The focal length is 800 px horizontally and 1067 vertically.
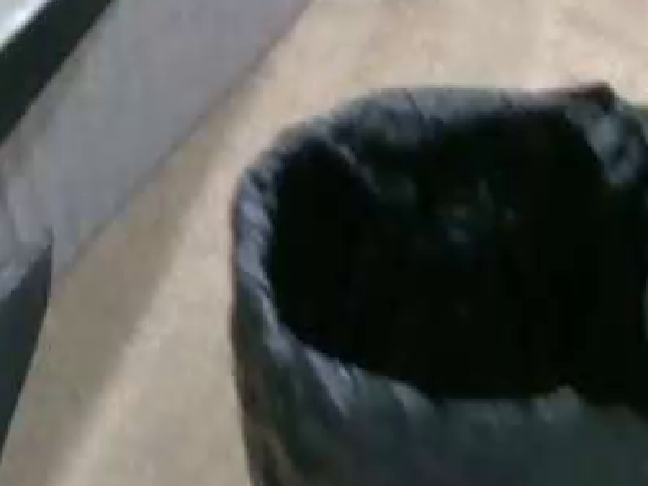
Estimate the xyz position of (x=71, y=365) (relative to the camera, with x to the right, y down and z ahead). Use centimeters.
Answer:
(-22.9, 8.4, 70.9)

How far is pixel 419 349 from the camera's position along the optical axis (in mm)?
493

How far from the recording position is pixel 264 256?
0.34 m

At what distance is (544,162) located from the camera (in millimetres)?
450

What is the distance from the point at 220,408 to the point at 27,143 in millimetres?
237

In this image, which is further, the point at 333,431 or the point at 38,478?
the point at 38,478

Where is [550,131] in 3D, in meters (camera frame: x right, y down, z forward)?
(0.124, -0.045, 0.445)

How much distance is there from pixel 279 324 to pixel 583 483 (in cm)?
11.0

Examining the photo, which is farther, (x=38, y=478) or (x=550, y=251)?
(x=38, y=478)

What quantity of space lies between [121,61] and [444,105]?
419 millimetres

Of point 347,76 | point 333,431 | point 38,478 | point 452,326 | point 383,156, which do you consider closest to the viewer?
point 333,431

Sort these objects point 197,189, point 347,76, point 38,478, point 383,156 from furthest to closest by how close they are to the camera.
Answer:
1. point 347,76
2. point 197,189
3. point 38,478
4. point 383,156

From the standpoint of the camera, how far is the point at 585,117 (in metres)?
0.44

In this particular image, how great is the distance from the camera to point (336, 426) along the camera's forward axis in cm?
26.2

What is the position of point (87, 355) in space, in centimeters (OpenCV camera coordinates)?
(-21.6, 7.8, 71.5)

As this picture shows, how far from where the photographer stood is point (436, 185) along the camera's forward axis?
0.45 metres

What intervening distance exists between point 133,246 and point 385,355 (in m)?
0.40

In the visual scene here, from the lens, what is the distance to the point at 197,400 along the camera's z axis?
68.6cm

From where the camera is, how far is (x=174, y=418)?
0.67 meters

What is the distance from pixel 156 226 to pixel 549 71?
1.633 feet

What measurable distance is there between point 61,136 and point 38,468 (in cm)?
22.3

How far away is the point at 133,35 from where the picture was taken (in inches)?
30.39

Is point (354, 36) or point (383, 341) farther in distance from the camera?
point (354, 36)
